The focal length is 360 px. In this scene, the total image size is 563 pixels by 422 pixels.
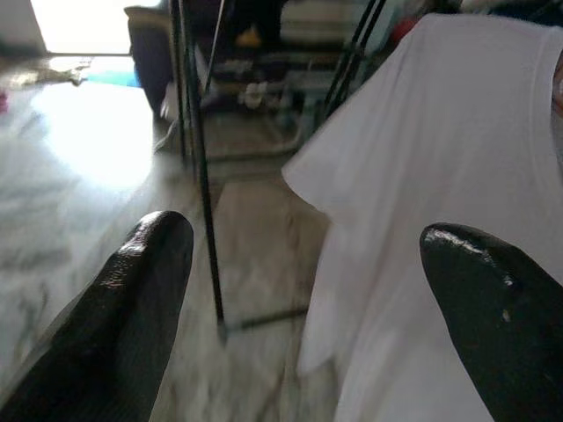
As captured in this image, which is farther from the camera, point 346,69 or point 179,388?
point 346,69

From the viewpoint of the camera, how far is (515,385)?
0.066 meters

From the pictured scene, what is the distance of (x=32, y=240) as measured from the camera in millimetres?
999

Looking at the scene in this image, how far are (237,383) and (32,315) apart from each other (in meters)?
0.516

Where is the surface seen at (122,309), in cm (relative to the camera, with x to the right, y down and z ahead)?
(-2.7, 1.7, 6.0)

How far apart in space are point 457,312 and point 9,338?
0.998m

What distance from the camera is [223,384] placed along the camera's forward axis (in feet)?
2.492

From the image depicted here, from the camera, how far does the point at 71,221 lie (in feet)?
3.520

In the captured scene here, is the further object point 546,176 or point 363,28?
point 363,28

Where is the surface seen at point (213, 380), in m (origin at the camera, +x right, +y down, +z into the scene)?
(-0.151, 0.370, 0.764)

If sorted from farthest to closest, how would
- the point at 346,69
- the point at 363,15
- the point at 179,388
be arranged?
the point at 346,69 → the point at 363,15 → the point at 179,388

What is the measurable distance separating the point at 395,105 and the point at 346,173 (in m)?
0.090

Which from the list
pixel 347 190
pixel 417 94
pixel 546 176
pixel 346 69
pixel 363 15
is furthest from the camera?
pixel 346 69

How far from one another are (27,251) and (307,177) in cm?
92.0

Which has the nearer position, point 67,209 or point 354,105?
point 354,105

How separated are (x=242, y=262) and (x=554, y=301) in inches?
38.07

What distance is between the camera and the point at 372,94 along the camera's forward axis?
0.369 m

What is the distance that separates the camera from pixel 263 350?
2.699 ft

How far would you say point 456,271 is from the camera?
84 millimetres

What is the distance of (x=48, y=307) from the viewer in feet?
2.788

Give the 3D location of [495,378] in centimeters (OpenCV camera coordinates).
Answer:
(4.3, 3.4, 7.1)

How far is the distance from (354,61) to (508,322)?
113.6 centimetres

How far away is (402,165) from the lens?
359 mm
